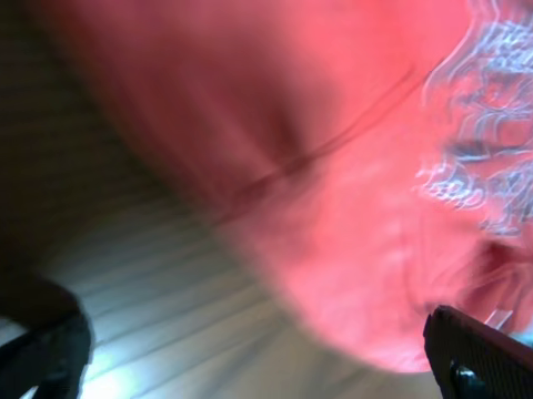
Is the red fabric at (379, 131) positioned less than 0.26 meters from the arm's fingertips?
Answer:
Yes
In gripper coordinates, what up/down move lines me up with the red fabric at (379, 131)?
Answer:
Up: 0.028 meters
